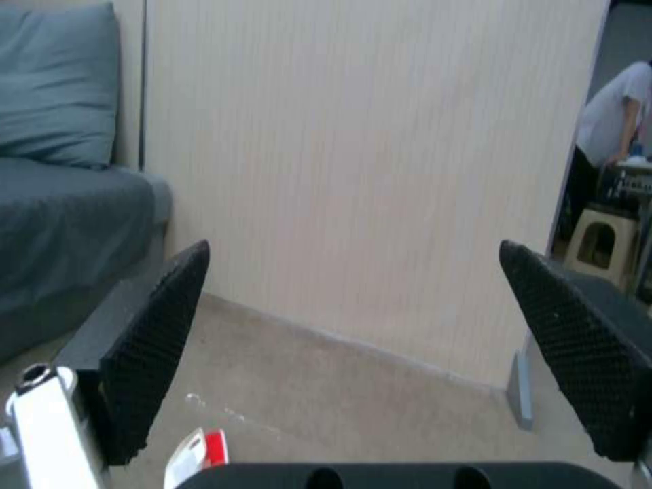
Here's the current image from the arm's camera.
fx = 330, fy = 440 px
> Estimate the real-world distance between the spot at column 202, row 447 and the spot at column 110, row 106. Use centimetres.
95.6 cm
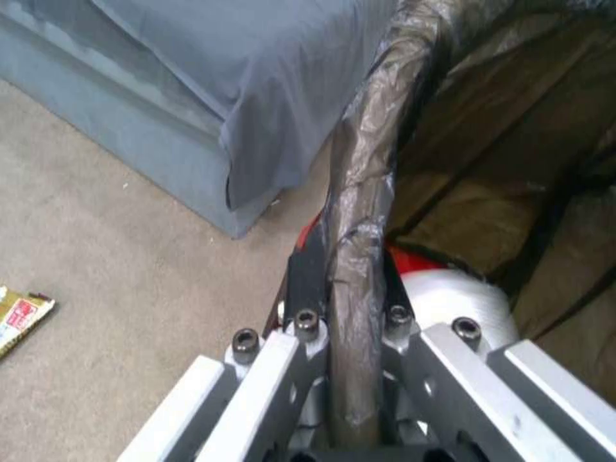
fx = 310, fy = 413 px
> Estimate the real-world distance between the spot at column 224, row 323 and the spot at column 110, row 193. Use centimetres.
34.8 cm
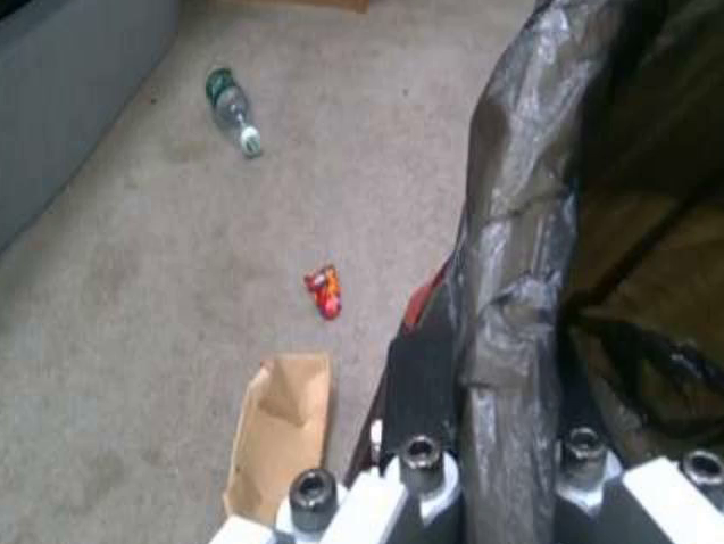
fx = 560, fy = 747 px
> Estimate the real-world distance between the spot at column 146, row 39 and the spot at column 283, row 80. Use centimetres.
25.0 cm
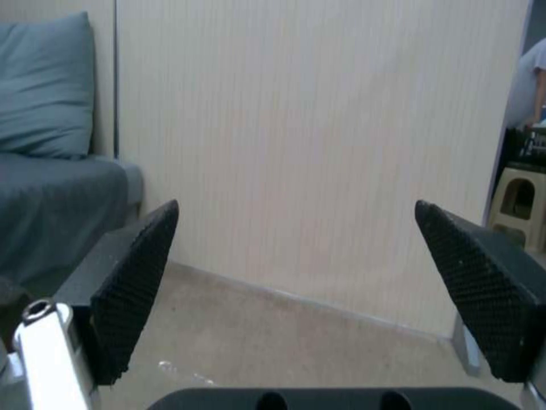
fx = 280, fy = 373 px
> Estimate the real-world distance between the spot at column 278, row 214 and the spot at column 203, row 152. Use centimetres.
33.2 cm
